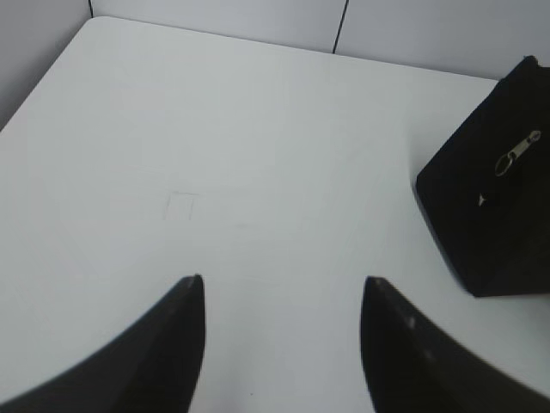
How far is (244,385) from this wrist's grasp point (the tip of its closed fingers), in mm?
208

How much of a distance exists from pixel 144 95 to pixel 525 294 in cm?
45.4

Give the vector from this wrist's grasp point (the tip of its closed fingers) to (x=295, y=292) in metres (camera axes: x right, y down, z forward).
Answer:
(0.013, 0.050, 0.234)

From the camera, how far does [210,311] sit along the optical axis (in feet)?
1.094

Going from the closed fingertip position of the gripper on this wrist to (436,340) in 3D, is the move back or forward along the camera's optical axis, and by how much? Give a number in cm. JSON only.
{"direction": "back", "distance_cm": 3.5}

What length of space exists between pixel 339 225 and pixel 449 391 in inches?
13.57

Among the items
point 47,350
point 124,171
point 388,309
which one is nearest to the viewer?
point 388,309

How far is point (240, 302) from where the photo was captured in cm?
34.3

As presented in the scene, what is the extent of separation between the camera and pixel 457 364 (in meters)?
0.076

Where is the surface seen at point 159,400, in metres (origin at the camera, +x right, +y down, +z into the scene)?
(-0.022, 0.038, 0.079)

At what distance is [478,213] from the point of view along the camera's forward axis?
0.375m

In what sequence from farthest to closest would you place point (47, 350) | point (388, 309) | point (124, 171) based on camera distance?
point (124, 171), point (47, 350), point (388, 309)

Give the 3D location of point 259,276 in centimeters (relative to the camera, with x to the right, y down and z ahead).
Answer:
(-1.5, 7.0, 36.1)

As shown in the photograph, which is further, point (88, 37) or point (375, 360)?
point (88, 37)

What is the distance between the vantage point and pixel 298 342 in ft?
1.067

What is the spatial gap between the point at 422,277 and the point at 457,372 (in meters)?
0.330

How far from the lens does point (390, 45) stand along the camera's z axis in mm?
620

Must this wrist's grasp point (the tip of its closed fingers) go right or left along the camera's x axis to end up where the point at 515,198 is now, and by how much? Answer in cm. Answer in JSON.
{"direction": "right", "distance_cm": 18.6}

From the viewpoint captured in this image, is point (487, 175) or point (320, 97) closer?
point (487, 175)

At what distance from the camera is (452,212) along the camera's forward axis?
1.330ft

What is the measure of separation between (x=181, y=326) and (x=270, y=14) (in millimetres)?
594

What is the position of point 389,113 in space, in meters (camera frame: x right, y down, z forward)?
(0.145, -0.105, 0.547)

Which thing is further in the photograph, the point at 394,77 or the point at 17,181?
the point at 394,77

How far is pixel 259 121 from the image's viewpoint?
504 millimetres

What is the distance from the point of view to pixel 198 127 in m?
0.482

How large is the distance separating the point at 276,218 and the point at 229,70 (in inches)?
10.28

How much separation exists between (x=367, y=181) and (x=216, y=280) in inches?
7.85
